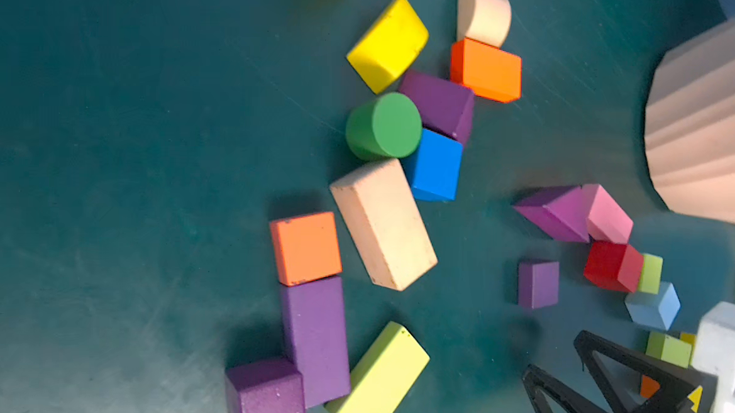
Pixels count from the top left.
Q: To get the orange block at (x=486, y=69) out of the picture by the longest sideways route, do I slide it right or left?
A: Left
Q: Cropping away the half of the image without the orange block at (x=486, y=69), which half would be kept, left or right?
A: Right
